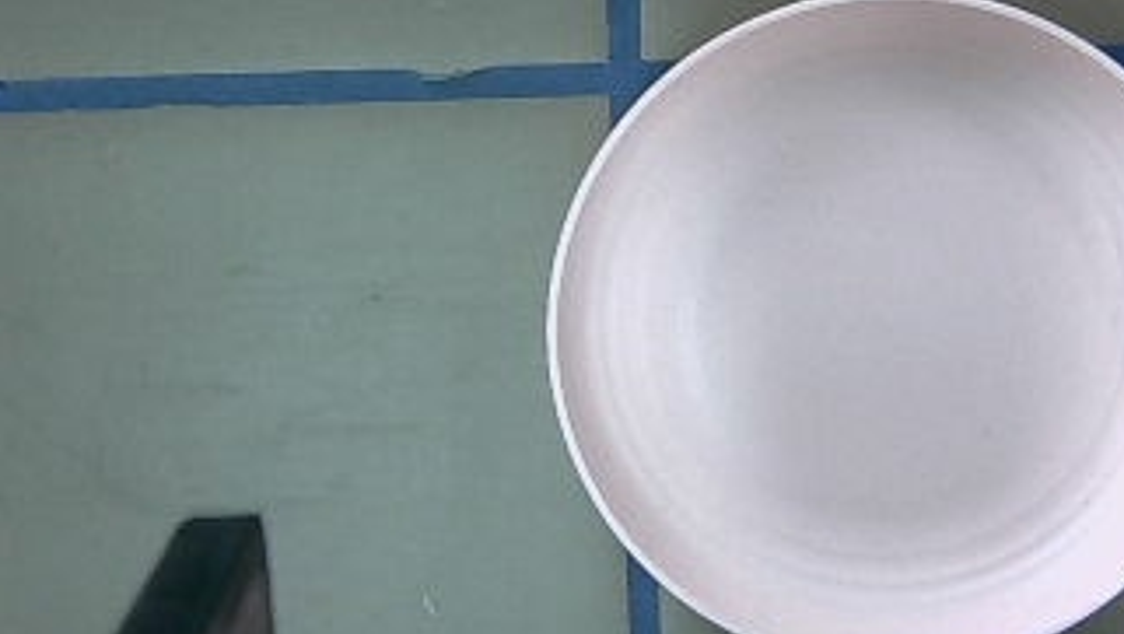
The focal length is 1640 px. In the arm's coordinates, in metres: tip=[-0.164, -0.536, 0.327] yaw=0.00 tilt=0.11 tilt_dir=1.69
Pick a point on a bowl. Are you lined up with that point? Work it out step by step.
Bowl: at (898, 278)
Going straight down, the gripper lands at: (722, 183)
Offset right in the picture: about 0.052 m
Offset up in the picture: about -0.029 m
Picture right, in the arm's axes = (cos(yaw), sin(yaw)) = (cos(0.00), sin(0.00)) = (1.000, 0.000)
Picture up, in the arm's axes = (-sin(yaw), cos(yaw)) = (0.000, 1.000)
Move = offset right * picture right + offset up * picture up = 0.052 * (1.000, 0.000) + (-0.029) * (0.000, 1.000) = (0.052, -0.029) m
Target = tip + move = (-0.164, -0.536) + (0.052, -0.029) = (-0.112, -0.565) m
Distance to move = sqrt(0.052^2 + (-0.029)^2) = 0.060 m
Lined up (within 0.02 m)? 0.060 >= 0.02, so no
